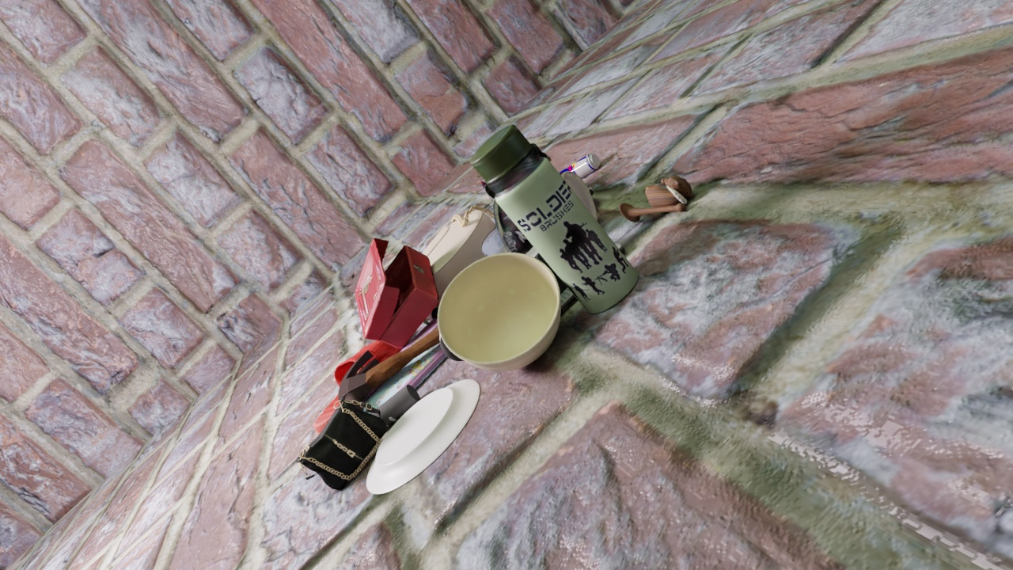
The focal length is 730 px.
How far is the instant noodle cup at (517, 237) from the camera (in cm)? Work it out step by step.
Opposite edges: (498, 232), (591, 191)
Real span parallel to the image plane ≈ 15.3 cm
Span in the image = √((591 − 498)² + (232 − 191)²) = 102 px
Depth = focal length × real span / span in the image = 730 × 15.3 / 102 = 109.5 cm
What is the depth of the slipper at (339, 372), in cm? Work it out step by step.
Opposite edges: (393, 346), (313, 430)
Real span parallel to the image plane ≈ 20.6 cm
Span in the image = √((393 − 313)² + (430 − 346)²) = 116 px
Depth = focal length × real span / span in the image = 730 × 20.6 / 116 = 129.6 cm
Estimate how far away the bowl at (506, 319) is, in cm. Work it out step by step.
Opposite edges: (437, 312), (560, 312)
Real span parallel to the image plane ≈ 14.9 cm
Span in the image = 560 − 437 = 123 px
Depth = focal length × real span / span in the image = 730 × 14.9 / 123 = 88.4 cm
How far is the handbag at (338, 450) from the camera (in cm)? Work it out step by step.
Opposite edges: (377, 410), (323, 481)
Real span parallel to the image plane ≈ 12.1 cm
Span in the image = √((377 − 323)² + (481 − 410)²) = 89 px
Depth = focal length × real span / span in the image = 730 × 12.1 / 89 = 99.2 cm
